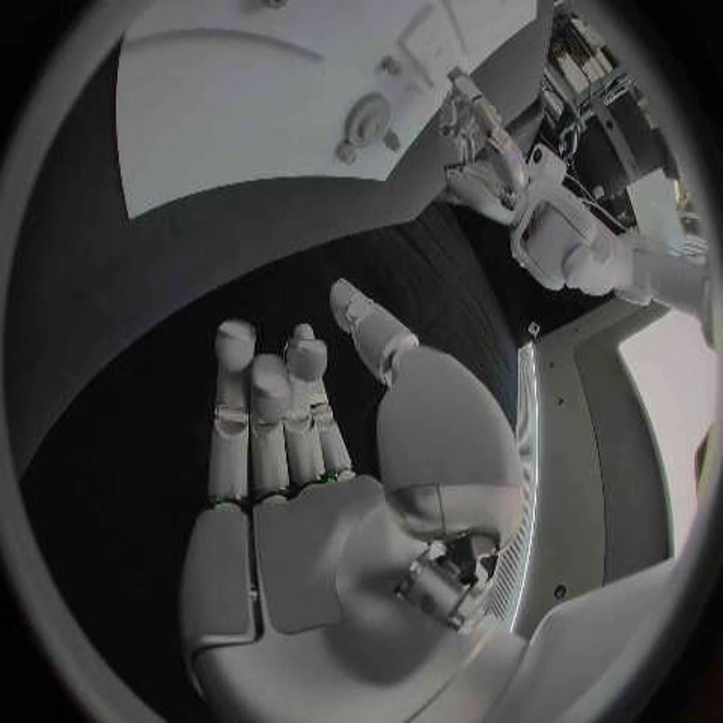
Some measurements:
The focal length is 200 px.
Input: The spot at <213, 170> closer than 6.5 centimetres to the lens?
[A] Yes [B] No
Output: B
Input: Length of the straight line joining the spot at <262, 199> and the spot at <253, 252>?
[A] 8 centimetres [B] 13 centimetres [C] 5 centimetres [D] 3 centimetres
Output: A
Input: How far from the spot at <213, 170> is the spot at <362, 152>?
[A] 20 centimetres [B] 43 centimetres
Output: A
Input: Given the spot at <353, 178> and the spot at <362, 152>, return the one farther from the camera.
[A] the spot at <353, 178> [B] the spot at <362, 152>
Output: A
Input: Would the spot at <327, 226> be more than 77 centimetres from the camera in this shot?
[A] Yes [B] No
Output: B
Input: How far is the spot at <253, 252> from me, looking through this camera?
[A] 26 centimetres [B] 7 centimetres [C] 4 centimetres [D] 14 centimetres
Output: A
